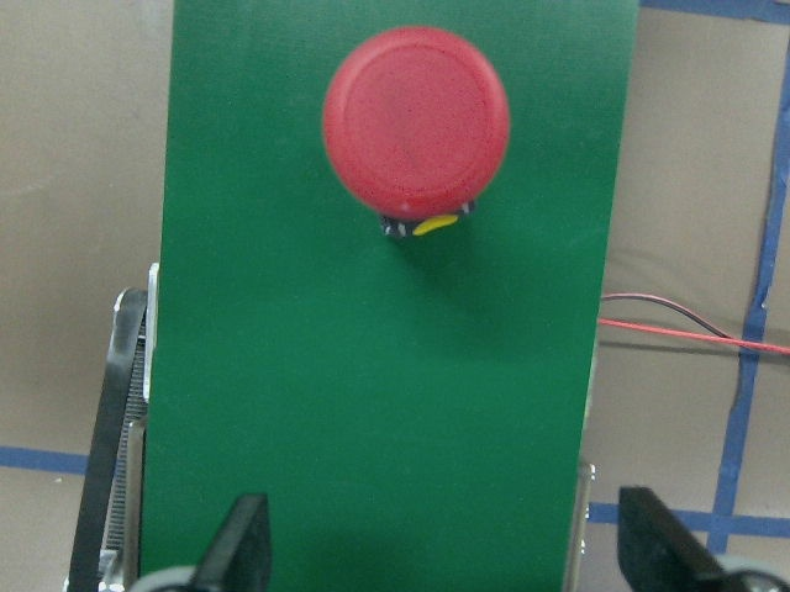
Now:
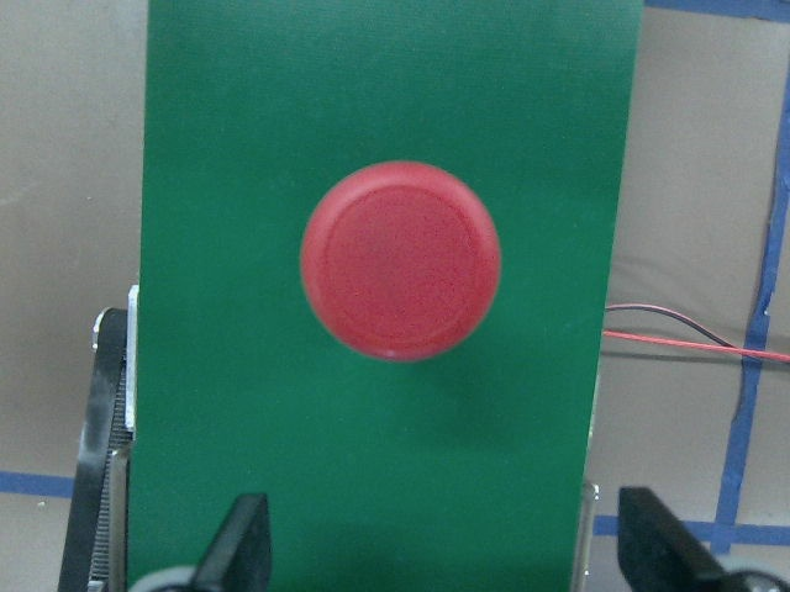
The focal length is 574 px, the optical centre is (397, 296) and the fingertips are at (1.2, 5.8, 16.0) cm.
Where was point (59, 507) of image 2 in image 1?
[76, 483]
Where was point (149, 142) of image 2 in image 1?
[172, 123]
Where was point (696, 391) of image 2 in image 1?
[694, 382]
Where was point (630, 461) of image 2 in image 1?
[628, 450]
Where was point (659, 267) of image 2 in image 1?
[657, 259]
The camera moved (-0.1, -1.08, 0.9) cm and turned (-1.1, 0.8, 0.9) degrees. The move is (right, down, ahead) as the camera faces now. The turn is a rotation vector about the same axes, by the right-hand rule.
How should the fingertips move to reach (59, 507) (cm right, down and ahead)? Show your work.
In image 1: (76, 483)
Lens distortion: small
Without the rotation = (76, 483) rotated by (1.1, -0.8, -0.9) degrees = (70, 477)
Shift in y = 477 - 507 = -30 px
Pixels from centre = 477 - 296 = 181 px
Depth = (focal length * move down - pixels from centre * move ahead) / shift = (574 * (-1.08) - 181 * 0.9) / (-30) = (-619.92 - 162.9) / (-30) = -782.82 / (-30) = 26.1 cm
Right of the camera = (x - centre x) * depth / focal length = (59 - 397) * 26.1 / 574 = -15.4 cm
Down from the camera = (y - centre y) * depth / focal length = (507 - 296) * 26.1 / 574 = 9.6 cm
From the fingertips = (right, down, depth) - fingertips = (-15.4, 9.6, 26.1) - (1.2, 5.8, 16.0) = (-16.6, 3.8, 10.1) cm
Between the fingers? no
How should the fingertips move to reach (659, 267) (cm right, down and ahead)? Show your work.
In image 1: (657, 259)
Lens distortion: small
Without the rotation = (657, 259) rotated by (1.1, -0.8, -0.9) degrees = (647, 244)
Shift in y = 244 - 267 = -23 px
Pixels from centre = 244 - 296 = -52 px
Depth = (focal length * move down - pixels from centre * move ahead) / shift = (574 * (-1.08) - (-52) * 0.9) / (-23) = (-619.92 - (-46.8)) / (-23) = -573.12 / (-23) = 24.9 cm
Right of the camera = (x - centre x) * depth / focal length = (659 - 397) * 24.9 / 574 = 11.4 cm
Down from the camera = (y - centre y) * depth / focal length = (267 - 296) * 24.9 / 574 = -1.3 cm
From the fingertips = (right, down, depth) - fingertips = (11.4, -1.3, 24.9) - (1.2, 5.8, 16.0) = (10.2, -7.1, 8.9) cm
Between the fingers? no
